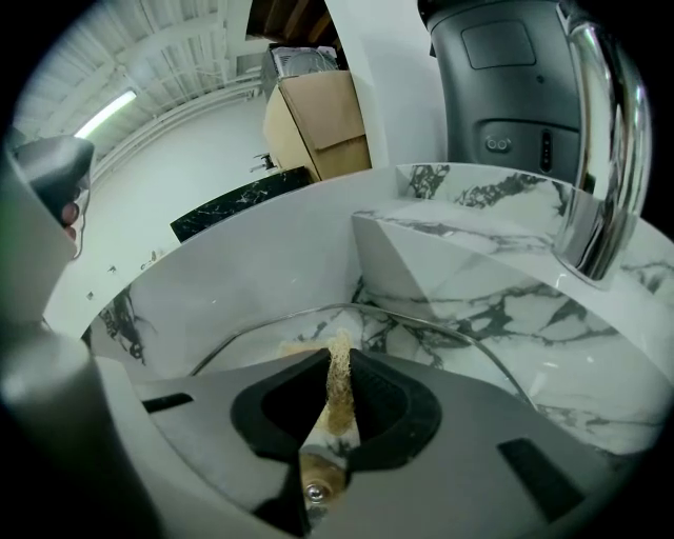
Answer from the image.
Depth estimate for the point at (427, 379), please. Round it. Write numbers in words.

Six centimetres

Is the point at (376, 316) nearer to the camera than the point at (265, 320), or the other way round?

The point at (265, 320)

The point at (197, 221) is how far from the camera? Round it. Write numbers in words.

Forty centimetres

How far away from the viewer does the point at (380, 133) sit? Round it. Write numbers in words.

Forty centimetres

